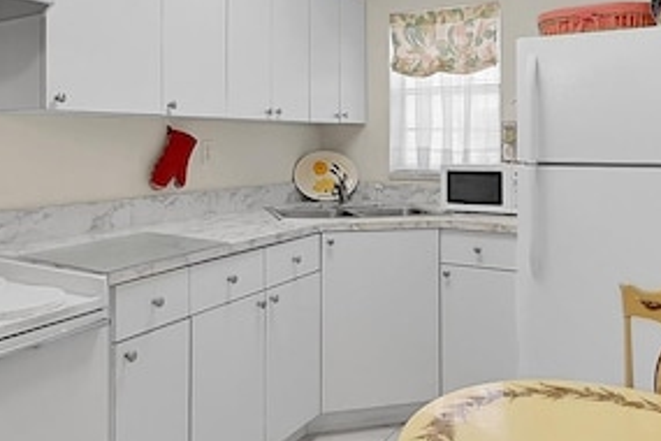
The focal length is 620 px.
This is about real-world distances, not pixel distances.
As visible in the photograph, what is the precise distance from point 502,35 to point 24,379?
270cm

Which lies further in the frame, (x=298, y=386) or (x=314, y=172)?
(x=314, y=172)

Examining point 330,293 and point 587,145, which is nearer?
point 587,145

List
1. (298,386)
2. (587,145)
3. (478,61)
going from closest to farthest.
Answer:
(587,145), (298,386), (478,61)

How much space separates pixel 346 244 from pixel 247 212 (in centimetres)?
65

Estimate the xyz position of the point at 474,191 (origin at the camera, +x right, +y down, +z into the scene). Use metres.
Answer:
(0.74, -0.17, 3.20)

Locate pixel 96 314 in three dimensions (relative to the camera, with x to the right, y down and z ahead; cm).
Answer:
(-64, 24, 176)

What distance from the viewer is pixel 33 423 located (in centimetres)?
166

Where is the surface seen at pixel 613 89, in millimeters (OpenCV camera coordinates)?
(963, -453, 2075)

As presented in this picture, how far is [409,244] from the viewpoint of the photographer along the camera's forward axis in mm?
2918

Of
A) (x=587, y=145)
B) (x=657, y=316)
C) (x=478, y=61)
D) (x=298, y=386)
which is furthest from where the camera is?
(x=478, y=61)

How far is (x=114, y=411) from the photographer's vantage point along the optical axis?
1.89 m

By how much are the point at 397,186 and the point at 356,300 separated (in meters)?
0.93

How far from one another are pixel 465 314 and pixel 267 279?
38.6 inches

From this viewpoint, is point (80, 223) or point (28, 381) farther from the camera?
point (80, 223)

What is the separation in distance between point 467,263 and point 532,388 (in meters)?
1.52

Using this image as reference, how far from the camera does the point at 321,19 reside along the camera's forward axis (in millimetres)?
3189

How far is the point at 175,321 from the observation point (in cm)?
206

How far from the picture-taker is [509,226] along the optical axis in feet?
9.03

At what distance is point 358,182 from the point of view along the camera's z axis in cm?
371

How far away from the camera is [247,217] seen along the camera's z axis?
3063mm

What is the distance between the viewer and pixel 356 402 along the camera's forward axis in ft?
9.62

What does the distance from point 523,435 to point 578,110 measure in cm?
133
